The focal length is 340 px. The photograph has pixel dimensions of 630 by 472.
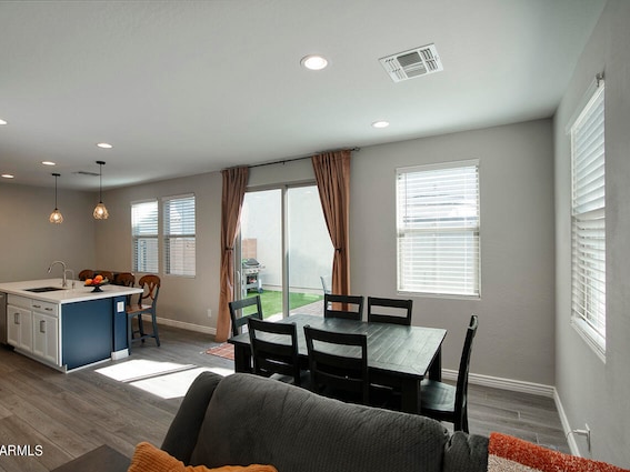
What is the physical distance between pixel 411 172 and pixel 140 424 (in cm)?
359

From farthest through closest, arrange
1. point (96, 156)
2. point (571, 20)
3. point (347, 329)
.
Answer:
1. point (96, 156)
2. point (347, 329)
3. point (571, 20)

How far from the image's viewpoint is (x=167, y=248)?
6.34m

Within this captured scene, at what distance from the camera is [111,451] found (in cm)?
151

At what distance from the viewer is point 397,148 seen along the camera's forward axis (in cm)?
393

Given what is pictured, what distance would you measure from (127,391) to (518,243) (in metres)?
4.20

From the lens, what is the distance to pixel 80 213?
7511mm

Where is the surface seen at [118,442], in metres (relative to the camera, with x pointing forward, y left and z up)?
(2.58, 1.49, -1.57)

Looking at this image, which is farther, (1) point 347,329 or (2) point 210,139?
(2) point 210,139

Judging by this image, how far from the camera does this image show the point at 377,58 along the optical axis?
212cm

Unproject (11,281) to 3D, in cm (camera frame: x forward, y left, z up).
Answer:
(655, 582, -87)

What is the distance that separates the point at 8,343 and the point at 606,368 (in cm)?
663

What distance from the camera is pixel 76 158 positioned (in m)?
4.62

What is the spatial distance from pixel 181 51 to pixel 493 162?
9.81 feet

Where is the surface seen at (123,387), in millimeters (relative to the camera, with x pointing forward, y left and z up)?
(3565, 2004, -1584)

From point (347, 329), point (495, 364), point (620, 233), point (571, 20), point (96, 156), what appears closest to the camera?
point (620, 233)

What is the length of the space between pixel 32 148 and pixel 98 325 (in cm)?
230

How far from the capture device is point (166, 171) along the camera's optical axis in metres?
5.56

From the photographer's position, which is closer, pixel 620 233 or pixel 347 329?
pixel 620 233

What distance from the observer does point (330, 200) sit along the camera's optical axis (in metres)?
4.28

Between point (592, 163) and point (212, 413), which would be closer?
point (212, 413)

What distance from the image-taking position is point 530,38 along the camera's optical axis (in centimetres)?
191

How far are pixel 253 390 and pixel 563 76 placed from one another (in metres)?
2.84
